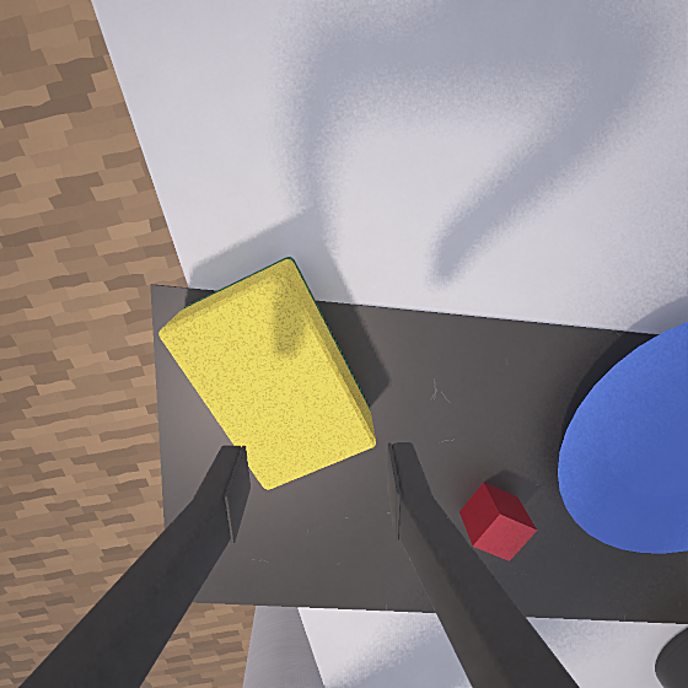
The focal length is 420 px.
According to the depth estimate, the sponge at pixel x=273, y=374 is 20.4 centimetres from the camera.
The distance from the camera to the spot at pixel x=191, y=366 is 20.1 centimetres.
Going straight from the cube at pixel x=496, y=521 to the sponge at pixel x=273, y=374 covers 16.6 centimetres.
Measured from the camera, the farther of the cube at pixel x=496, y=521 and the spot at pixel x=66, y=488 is the spot at pixel x=66, y=488.
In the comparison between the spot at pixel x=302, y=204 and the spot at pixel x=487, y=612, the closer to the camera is the spot at pixel x=487, y=612.
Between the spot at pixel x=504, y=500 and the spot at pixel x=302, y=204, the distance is 22.0 centimetres.
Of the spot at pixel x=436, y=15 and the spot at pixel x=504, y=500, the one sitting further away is the spot at pixel x=504, y=500.
